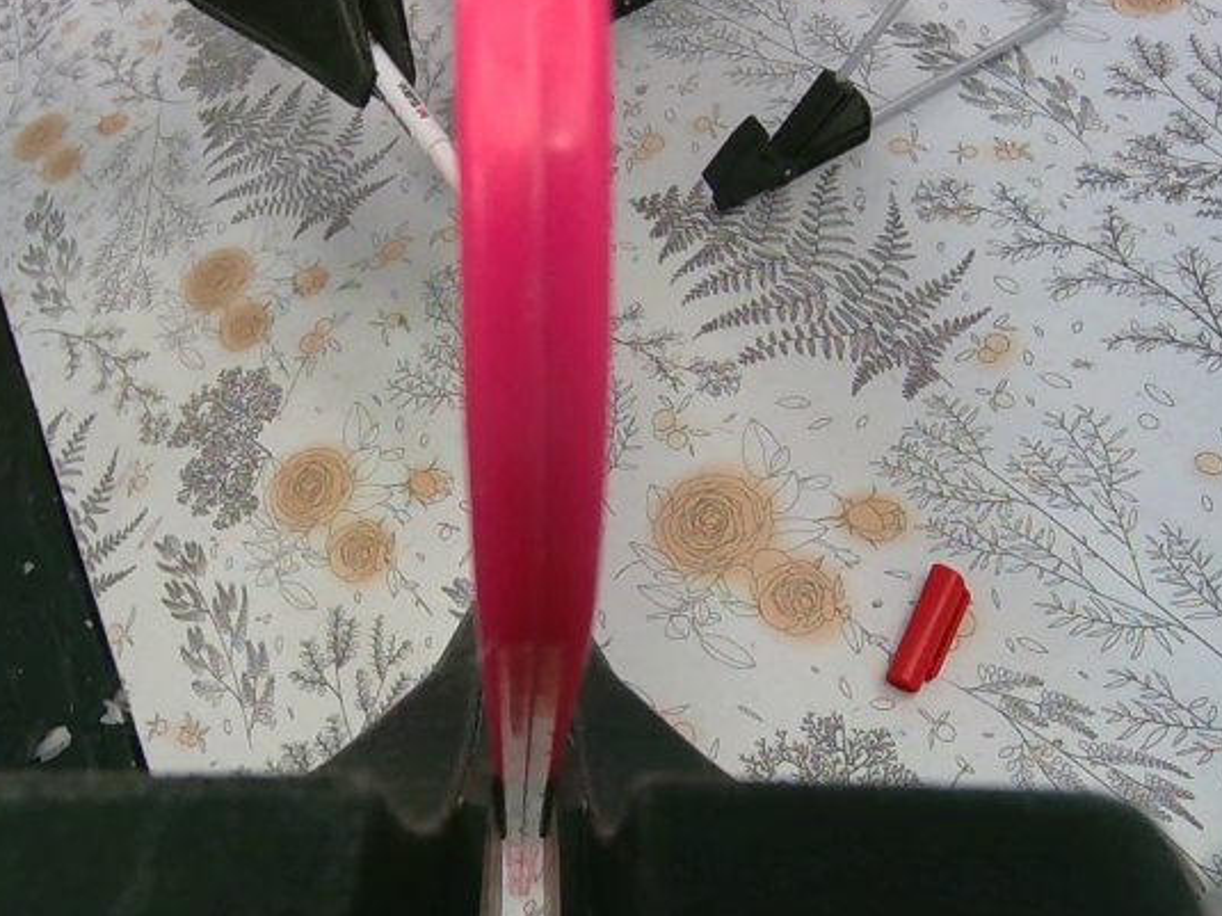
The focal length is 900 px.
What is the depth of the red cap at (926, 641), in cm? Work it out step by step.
Real size ≈ 4.2 cm
Endpoints: (905, 691), (956, 571)
Size in the image = √((956 - 905)² + (691 - 571)²) = 130 px
Depth = focal length · real size / size in the image = 900 · 4.2 / 130 = 29.1 cm
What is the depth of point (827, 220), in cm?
37.2
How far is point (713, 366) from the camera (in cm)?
35.7
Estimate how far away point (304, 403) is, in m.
0.408
